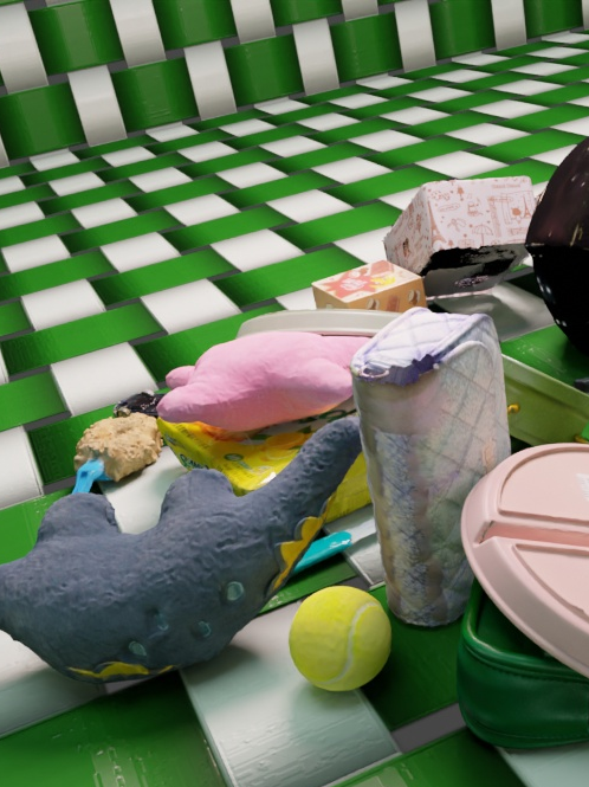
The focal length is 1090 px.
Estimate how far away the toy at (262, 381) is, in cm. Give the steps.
Edges: (166, 381), (352, 381)
Real size ≈ 15.5 cm
Size in the image = 352 − 166 = 186 px
Depth = focal length × real size / size in the image = 1090 × 15.5 / 186 = 90.8 cm
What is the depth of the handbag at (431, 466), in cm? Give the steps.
Edges: (415, 308), (455, 621)
Real size ≈ 21.5 cm
Size in the image = √((455 − 415)² + (621 − 308)²) = 316 px
Depth = focal length × real size / size in the image = 1090 × 21.5 / 316 = 74.2 cm
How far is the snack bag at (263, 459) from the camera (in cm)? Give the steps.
Edges: (180, 462), (361, 453)
Real size ≈ 15.7 cm
Size in the image = √((361 − 180)² + (462 − 453)²) = 181 px
Depth = focal length × real size / size in the image = 1090 × 15.7 / 181 = 94.5 cm
